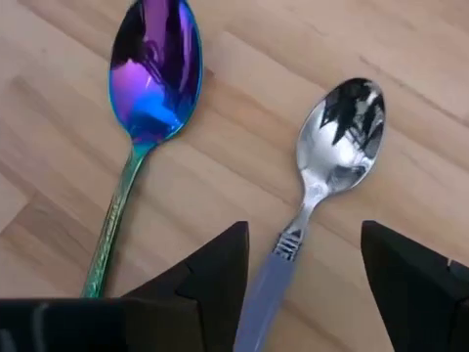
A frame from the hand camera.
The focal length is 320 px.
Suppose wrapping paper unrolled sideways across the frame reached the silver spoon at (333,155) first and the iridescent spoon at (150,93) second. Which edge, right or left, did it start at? right
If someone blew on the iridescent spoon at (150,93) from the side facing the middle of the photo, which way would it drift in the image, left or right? left
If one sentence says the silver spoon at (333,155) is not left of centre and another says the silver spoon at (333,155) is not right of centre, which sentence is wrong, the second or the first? the second
